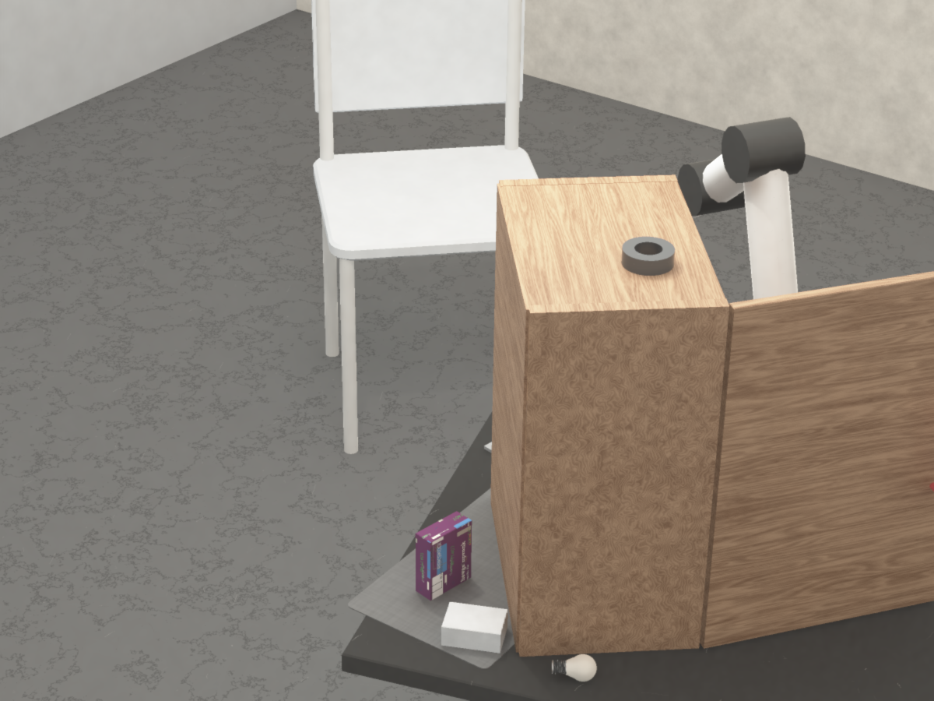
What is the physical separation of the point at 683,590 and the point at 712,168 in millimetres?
627

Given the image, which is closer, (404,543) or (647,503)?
(647,503)

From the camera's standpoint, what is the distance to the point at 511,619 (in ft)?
7.91

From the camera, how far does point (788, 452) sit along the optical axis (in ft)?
7.44

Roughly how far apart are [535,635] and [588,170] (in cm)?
280.4

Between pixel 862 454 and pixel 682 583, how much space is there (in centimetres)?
26.0

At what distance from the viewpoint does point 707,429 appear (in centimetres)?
222.3

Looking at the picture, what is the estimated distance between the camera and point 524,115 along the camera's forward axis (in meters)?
5.33

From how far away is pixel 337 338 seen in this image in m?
4.20

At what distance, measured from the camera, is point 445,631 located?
2.37 m

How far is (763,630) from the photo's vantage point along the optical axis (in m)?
2.40

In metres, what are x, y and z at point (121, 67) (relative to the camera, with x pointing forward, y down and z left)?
(5.457, -0.784, 0.959)

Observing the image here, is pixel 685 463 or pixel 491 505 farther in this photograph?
pixel 491 505

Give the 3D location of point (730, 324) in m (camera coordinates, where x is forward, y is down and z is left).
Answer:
(2.158, -0.029, -0.289)

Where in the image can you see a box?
[474,627]

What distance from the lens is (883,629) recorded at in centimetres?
242.0

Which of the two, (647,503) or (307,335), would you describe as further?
(307,335)

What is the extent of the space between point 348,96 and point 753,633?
1853 millimetres
